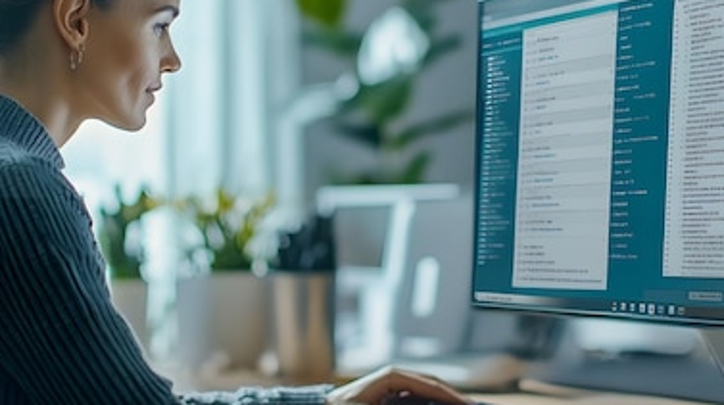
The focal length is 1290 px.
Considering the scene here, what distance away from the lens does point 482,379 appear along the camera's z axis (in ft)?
5.68

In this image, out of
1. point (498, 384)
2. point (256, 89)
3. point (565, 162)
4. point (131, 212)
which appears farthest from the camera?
point (256, 89)

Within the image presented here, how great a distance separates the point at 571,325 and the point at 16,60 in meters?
1.11

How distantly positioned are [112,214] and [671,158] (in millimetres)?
1102

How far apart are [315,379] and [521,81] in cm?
70

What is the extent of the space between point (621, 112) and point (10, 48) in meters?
0.59

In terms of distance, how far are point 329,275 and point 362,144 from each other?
1.76m

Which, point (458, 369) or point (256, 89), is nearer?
point (458, 369)

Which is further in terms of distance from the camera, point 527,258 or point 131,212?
point 131,212

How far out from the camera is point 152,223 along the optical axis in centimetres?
313

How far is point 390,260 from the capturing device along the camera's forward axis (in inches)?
84.8

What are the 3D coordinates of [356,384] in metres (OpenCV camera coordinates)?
(-0.01, 0.20, 1.42)

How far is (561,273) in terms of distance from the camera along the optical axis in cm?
130

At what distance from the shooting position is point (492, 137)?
1.40 m

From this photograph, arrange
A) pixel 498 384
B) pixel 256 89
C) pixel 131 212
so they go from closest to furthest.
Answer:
pixel 498 384 → pixel 131 212 → pixel 256 89

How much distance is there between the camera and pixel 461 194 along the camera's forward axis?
6.94 feet

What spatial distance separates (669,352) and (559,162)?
1015 mm

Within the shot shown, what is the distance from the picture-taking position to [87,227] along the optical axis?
1.05m

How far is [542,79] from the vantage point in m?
1.34

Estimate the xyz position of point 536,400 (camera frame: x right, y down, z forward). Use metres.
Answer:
(0.22, 0.25, 1.60)

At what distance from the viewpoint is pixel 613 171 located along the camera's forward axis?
124cm

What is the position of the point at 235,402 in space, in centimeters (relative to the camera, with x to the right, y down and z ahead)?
(-13, 21, 135)

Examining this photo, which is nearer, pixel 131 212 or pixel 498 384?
pixel 498 384
